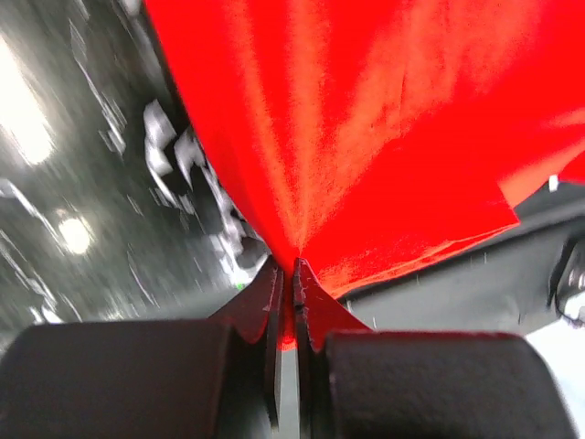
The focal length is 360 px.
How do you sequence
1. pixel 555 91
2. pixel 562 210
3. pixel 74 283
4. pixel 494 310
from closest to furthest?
pixel 74 283 → pixel 555 91 → pixel 562 210 → pixel 494 310

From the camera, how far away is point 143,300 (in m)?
0.159

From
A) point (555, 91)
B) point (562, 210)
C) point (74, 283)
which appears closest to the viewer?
point (74, 283)

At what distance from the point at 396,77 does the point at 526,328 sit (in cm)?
29.2

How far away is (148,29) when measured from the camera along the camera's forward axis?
0.114 m

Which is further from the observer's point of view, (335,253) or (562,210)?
(562,210)

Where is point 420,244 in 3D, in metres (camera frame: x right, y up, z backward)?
(0.057, -0.010, -0.161)

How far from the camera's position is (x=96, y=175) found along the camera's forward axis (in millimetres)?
128

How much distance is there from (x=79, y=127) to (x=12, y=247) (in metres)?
0.052

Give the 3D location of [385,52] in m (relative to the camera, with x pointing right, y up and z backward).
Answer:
(0.036, 0.066, -0.138)

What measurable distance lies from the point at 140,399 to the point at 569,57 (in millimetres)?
219

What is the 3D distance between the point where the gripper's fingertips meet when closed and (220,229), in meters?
0.036

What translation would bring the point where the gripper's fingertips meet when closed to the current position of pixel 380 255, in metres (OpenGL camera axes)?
(0.040, 0.005, -0.007)

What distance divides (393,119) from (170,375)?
0.141 metres

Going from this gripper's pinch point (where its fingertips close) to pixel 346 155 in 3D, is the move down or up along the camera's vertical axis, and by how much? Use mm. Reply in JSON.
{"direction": "up", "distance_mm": 47}

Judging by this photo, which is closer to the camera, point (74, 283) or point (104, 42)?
point (104, 42)

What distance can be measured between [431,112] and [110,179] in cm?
13.5

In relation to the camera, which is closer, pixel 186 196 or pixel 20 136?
pixel 20 136

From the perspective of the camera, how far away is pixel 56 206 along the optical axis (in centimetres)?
12.8

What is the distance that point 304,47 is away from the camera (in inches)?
4.87

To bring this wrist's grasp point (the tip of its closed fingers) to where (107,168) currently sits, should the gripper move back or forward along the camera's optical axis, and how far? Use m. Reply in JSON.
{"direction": "back", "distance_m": 0.021}

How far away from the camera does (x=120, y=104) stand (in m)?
0.121

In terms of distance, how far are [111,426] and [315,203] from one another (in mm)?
120

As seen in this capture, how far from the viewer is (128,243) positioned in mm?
145

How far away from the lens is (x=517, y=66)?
0.536ft

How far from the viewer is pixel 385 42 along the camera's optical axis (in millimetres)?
136

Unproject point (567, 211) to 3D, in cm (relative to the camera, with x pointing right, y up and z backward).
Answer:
(20.5, 0.8, -26.4)
